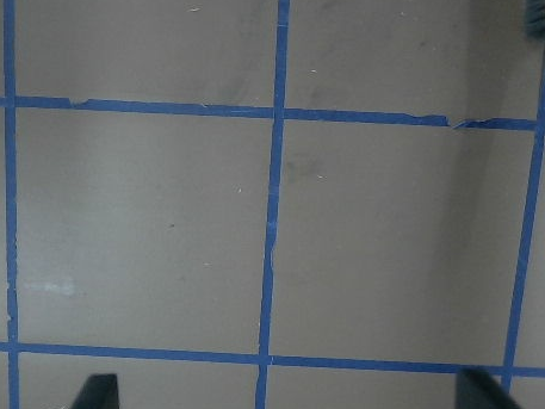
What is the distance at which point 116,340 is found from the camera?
1.760 ft

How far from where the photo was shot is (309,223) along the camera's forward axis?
0.52 m

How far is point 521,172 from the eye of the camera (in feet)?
1.70

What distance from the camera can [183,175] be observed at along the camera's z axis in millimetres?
507

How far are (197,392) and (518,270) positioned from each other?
13.00 inches

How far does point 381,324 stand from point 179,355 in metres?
0.20

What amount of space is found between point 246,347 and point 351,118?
0.24m

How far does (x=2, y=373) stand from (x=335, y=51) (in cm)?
44.5

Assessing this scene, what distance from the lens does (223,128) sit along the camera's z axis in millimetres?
500

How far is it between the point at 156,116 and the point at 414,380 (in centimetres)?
35.6

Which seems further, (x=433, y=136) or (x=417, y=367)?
(x=417, y=367)

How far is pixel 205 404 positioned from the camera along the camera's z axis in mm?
553

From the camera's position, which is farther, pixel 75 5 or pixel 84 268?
pixel 84 268

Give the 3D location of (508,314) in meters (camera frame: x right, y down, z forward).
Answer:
(0.225, 0.105, 0.545)

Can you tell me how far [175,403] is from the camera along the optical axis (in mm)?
552

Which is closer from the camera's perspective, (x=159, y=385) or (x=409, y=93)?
(x=409, y=93)

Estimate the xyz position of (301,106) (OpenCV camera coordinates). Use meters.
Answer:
(0.026, -0.088, 0.499)

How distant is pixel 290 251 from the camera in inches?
20.67

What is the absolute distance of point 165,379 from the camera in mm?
547

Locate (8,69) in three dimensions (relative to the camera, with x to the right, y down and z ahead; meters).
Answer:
(-0.237, -0.121, 0.482)

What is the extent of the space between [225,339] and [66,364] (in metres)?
0.16
